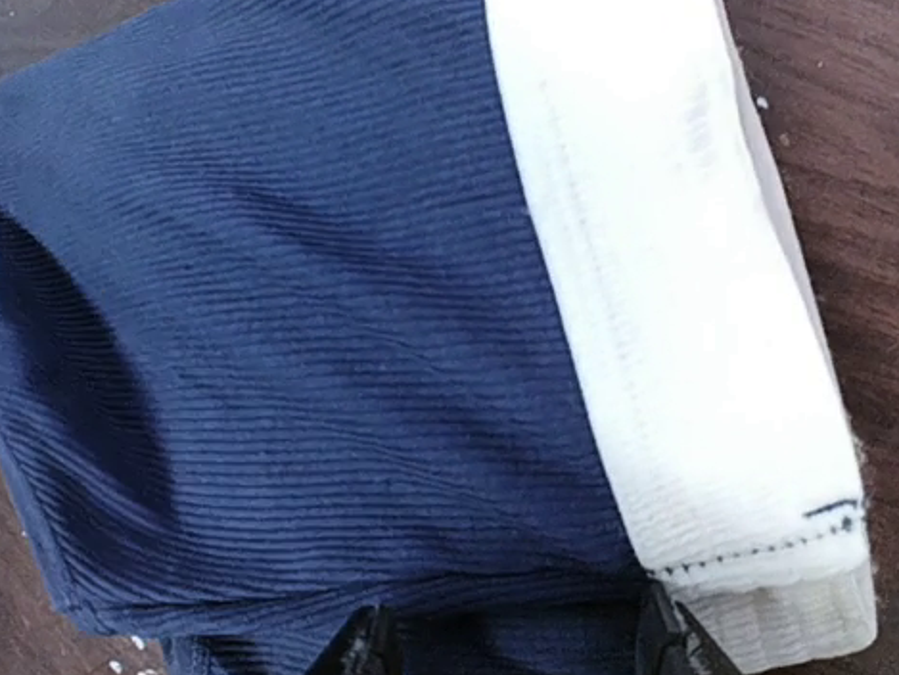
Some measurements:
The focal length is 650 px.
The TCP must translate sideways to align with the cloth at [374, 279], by 2.5 cm to the left.
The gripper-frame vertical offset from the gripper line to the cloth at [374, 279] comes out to 4.5 cm up.
